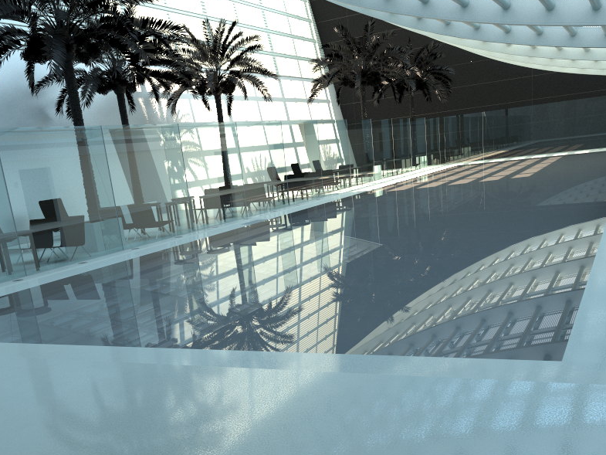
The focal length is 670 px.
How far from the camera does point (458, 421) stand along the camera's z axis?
12.7 feet

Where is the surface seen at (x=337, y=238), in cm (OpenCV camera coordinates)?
(68, 22, 1340)

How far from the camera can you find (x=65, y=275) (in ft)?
40.5

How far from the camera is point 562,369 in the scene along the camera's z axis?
4685 mm

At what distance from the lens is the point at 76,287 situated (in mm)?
10810

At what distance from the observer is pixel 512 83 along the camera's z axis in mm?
40899

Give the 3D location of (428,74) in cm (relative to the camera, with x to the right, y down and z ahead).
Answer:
(655, -783, 3819)

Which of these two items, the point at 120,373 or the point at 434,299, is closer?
the point at 120,373

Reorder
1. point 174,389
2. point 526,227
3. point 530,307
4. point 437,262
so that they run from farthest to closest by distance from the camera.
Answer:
point 526,227 → point 437,262 → point 530,307 → point 174,389

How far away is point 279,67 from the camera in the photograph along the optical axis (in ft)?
128

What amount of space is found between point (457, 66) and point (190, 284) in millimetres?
35246

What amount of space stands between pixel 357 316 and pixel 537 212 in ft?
27.3

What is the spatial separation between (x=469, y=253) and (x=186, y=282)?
4.20 m

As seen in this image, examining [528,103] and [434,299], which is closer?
[434,299]

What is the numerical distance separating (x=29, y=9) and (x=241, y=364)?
12117mm

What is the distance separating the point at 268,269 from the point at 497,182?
1459 centimetres

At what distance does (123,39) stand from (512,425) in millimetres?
12965

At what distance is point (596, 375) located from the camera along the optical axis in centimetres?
450

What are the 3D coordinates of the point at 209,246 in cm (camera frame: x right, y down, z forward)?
(-197, 41, 1437)

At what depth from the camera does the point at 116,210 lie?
15.0 m

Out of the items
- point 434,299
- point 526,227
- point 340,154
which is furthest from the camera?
point 340,154

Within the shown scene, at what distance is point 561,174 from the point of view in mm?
23338
